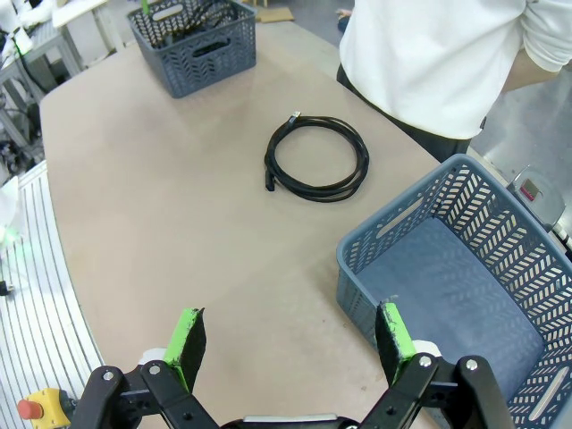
Of the two, point (11, 152) and point (414, 35), the farther is point (11, 152).
Between point (18, 339) and point (533, 394), the one more in the foreground is point (533, 394).
The camera sees point (263, 62) at a depth of 66.0 centimeters.
Point (18, 339) lies at a distance from point (533, 394) of about 91.7 centimeters.
From the lens, point (546, 274) is about 30.4 centimeters away.
The range from the camera to point (370, 388) is 33.9 centimeters.
From point (11, 152) to point (546, 274) it is 270.3 centimeters.
